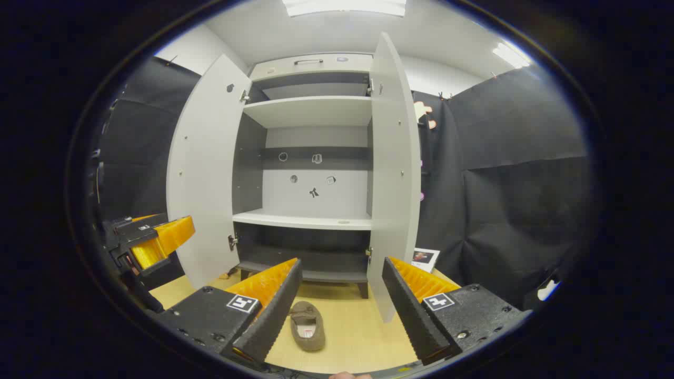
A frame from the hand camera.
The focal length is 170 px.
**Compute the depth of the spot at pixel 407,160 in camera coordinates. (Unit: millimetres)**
214mm

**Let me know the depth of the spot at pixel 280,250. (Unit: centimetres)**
65.8cm

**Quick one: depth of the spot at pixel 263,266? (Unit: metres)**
0.501m

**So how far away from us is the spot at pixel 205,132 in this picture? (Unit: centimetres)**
32.3cm

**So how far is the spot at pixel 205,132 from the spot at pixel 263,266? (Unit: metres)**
0.518m

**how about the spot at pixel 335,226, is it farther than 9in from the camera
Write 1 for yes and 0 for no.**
1

